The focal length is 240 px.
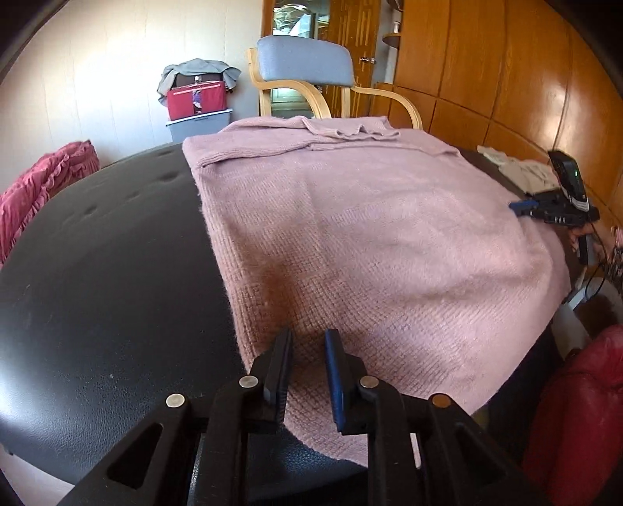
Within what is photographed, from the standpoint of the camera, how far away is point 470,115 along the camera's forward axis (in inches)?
36.23

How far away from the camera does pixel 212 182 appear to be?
0.822 ft

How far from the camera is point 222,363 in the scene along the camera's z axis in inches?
5.03

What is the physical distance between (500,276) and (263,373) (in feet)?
0.694

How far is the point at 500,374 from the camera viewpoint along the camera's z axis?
11.2 centimetres

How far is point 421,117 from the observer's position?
1.233m

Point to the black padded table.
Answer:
(97, 273)

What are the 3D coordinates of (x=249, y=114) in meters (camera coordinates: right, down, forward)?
(-0.595, -1.638, 2.082)

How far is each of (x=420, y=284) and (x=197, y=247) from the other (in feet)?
0.594

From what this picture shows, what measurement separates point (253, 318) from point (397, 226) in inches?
6.16

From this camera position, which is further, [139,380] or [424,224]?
[424,224]

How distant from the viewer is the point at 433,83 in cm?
100.6

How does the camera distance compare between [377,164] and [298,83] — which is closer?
[377,164]

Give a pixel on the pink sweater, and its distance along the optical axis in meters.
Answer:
(351, 234), 0.200 meters

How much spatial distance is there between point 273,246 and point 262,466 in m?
0.147

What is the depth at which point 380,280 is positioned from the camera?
0.162m

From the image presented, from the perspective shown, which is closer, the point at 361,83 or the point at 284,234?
the point at 284,234

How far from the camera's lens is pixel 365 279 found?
16.2 cm

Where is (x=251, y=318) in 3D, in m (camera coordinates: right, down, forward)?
(-0.030, 0.026, 0.130)
